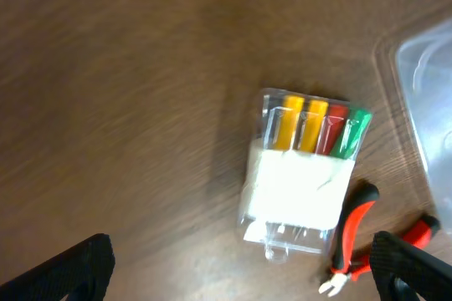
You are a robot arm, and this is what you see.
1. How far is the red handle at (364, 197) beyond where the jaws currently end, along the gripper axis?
The red handle at (364, 197) is 0.095 meters ahead.
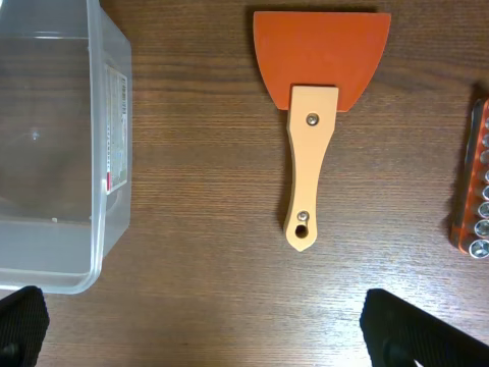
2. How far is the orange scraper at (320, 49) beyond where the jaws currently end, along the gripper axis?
The orange scraper at (320, 49) is 0.193 meters ahead.
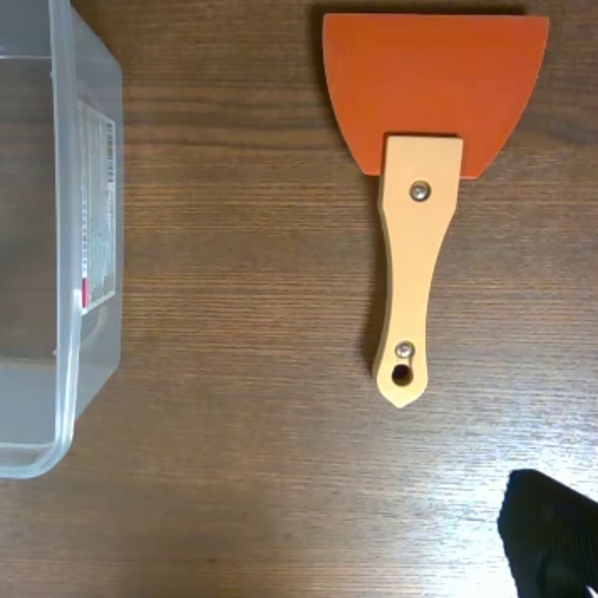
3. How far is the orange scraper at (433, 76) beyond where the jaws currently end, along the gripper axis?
The orange scraper at (433, 76) is 0.193 meters ahead.
